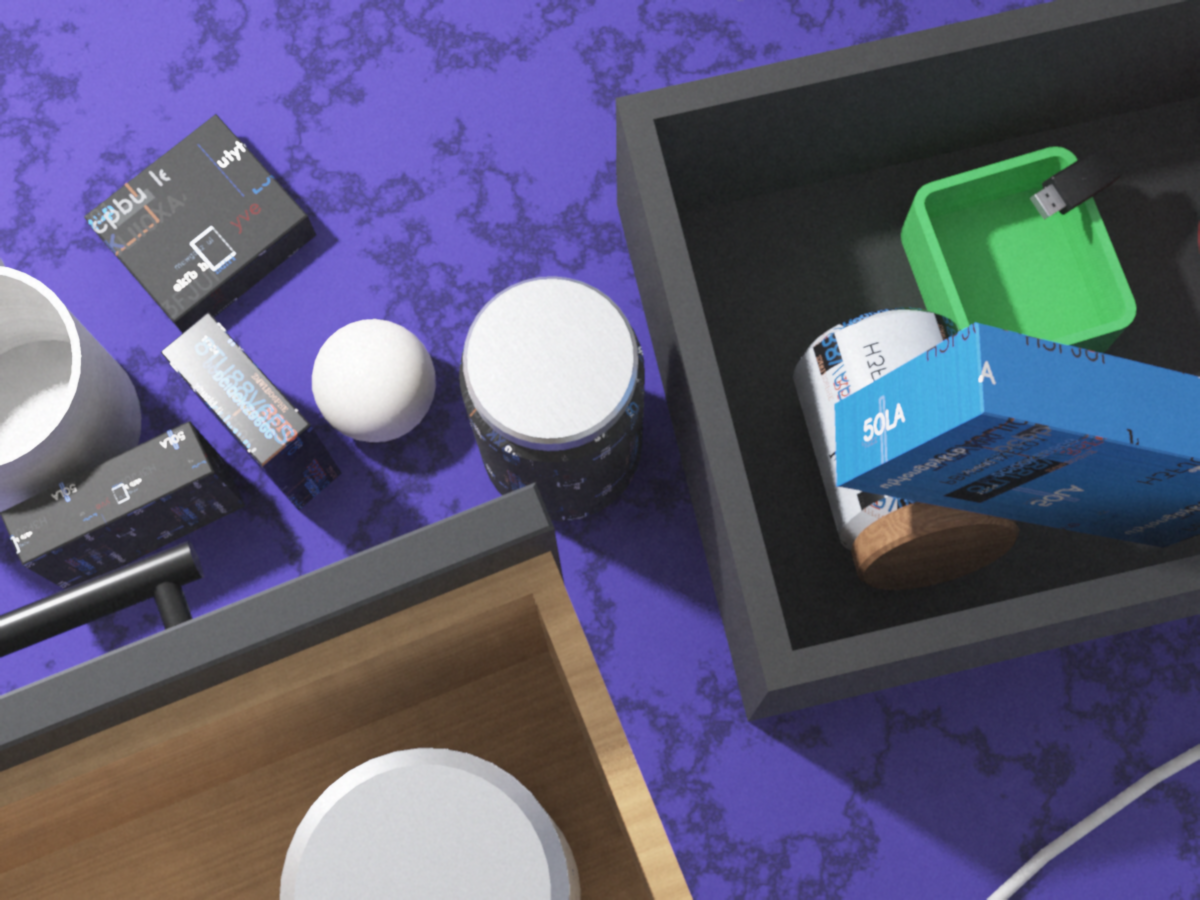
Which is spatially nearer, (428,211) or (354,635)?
(354,635)

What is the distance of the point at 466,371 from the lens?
2.365 feet

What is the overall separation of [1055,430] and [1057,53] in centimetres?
22.4

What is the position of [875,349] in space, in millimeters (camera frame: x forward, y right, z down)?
(782, 119, -44)

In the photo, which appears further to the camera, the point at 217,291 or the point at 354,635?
the point at 217,291

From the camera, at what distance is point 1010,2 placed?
911 millimetres

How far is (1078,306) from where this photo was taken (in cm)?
86.5

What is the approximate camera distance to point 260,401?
771 mm

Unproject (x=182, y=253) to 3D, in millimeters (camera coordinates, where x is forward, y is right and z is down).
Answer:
(854, -198, -93)

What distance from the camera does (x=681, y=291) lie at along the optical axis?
0.75 metres

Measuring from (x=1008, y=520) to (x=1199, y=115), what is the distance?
265 mm

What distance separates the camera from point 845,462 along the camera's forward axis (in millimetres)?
719

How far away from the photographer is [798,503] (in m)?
0.85

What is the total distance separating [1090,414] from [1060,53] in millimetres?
212

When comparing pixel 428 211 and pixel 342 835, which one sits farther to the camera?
pixel 428 211

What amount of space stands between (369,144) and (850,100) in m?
0.25

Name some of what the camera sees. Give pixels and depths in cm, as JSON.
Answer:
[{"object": "plug", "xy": [1075, 184], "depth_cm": 82.5}, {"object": "box", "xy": [252, 410], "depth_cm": 77.0}]

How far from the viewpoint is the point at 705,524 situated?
0.81 metres
